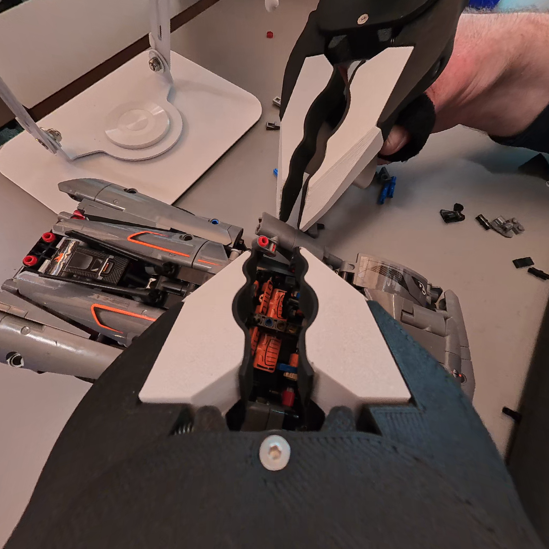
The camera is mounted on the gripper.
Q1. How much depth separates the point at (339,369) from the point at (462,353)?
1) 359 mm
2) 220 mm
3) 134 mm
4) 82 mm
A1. 4)

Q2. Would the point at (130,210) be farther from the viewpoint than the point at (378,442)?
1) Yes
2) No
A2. 1)

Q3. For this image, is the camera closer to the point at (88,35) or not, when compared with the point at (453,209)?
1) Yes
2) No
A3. 2)

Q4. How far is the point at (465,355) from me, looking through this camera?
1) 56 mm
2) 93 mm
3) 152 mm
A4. 3)

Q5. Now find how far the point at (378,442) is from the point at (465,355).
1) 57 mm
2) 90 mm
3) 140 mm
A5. 3)

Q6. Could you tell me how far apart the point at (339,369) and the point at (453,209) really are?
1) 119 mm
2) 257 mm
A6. 2)

